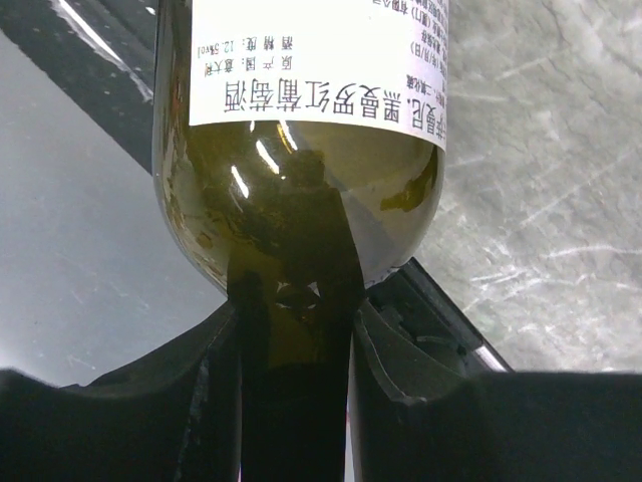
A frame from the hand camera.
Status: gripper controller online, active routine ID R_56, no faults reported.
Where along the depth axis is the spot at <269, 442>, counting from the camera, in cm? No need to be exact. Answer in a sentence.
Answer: From the lens, the spot at <269, 442> is about 11 cm away.
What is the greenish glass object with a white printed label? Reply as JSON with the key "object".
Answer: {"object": "bottle"}
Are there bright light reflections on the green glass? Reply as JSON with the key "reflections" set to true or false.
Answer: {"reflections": true}
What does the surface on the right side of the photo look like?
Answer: Grey, mottled and scuffed
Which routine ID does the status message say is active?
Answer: R_56
